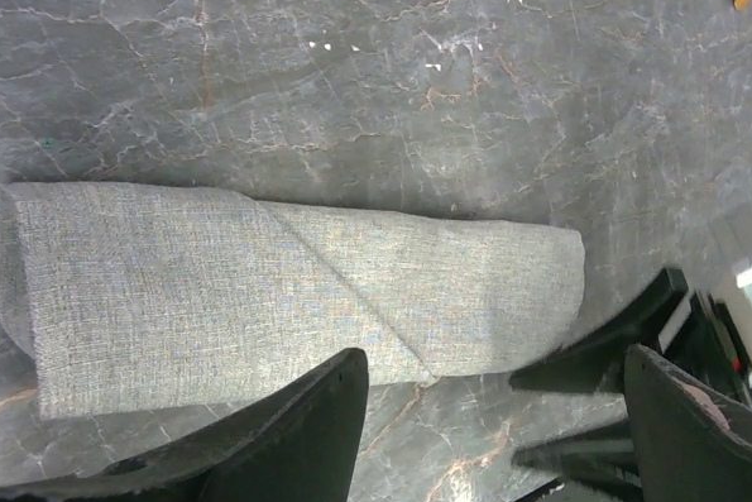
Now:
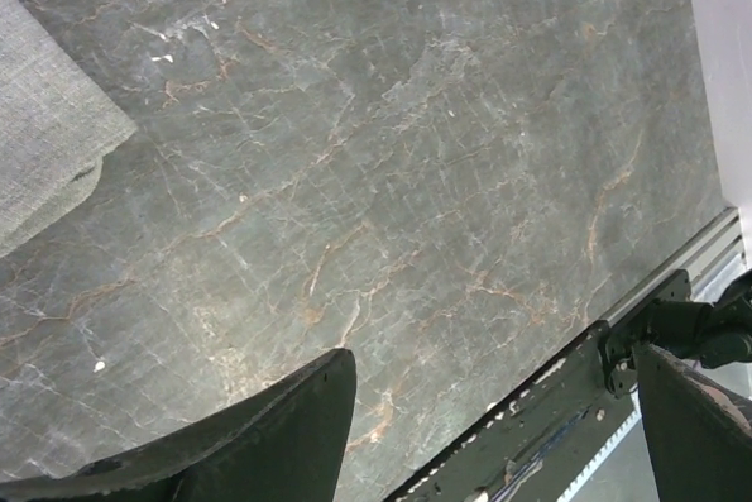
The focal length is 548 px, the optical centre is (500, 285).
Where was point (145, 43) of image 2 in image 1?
[425, 50]
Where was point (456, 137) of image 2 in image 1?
[632, 197]
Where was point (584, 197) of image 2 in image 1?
[715, 282]
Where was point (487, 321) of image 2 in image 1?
hidden
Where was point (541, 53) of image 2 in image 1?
[719, 137]
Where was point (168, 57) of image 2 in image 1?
[438, 66]
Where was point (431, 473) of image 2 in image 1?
out of view
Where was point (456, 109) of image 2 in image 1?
[639, 171]
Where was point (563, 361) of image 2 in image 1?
hidden
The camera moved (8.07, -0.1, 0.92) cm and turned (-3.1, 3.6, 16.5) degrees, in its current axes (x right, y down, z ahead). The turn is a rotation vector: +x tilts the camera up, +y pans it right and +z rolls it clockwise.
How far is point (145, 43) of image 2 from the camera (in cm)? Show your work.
In image 1: (425, 50)
Lens distortion: small
With the camera's turn undone = (425, 50) rotated by (3.1, -3.6, -16.5) degrees = (317, 48)
Parallax in x = 317 - 145 = 172 px
Pixels from centre = 317 - 500 = -183 px
Depth = (focal length · move right - pixels from centre · move ahead) / parallax = (548 · 8.07 - (-183) · 0.92) / 172 = (4422.36 - (-168.36)) / 172 = 4590.72 / 172 = 26.7 cm
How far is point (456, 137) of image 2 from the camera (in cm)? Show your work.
In image 1: (632, 197)
Lens distortion: small
With the camera's turn undone = (632, 197) rotated by (3.1, -3.6, -16.5) degrees = (563, 139)
Parallax in x = 563 - 456 = 107 px
Pixels from centre = 563 - 500 = 63 px
Depth = (focal length · move right - pixels from centre · move ahead) / parallax = (548 · 8.07 - 63 · 0.92) / 107 = (4422.36 - 57.96) / 107 = 4364.4 / 107 = 40.8 cm
